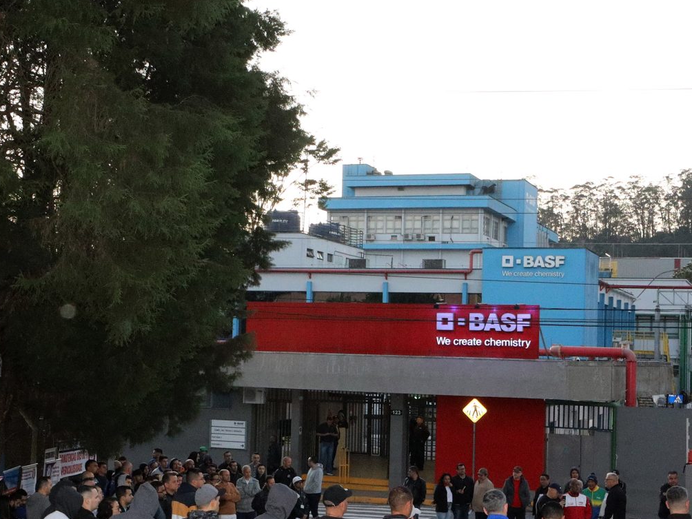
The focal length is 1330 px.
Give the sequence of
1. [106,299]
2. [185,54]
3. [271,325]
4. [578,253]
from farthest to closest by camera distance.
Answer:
[578,253], [271,325], [185,54], [106,299]

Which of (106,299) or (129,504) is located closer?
(129,504)

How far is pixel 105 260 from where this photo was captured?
42.5ft

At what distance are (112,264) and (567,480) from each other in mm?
19259

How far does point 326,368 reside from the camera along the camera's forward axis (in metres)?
34.2

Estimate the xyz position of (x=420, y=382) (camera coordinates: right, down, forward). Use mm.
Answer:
(1853, 3084, 33253)

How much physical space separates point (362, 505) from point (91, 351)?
609 inches

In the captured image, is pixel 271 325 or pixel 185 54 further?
pixel 271 325

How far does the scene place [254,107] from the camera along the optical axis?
17.3 meters

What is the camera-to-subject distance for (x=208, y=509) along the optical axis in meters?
9.77

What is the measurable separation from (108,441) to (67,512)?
8.77 meters

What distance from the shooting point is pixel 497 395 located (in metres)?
32.8

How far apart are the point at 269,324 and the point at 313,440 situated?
11.9 ft

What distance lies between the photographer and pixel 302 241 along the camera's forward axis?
232 ft

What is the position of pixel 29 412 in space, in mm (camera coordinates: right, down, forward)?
(-5114, 2475, 21324)

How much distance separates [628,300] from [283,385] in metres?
32.8

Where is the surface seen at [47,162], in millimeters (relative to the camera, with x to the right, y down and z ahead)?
(-3181, -1034, 14149)

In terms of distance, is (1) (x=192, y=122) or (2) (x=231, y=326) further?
(2) (x=231, y=326)

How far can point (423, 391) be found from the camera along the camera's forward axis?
33185 mm

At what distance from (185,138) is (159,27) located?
5.74 feet

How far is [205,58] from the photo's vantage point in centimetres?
1630

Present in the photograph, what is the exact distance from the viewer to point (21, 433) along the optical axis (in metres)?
23.4

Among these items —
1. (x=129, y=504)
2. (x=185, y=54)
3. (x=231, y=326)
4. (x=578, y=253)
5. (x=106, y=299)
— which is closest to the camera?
(x=129, y=504)
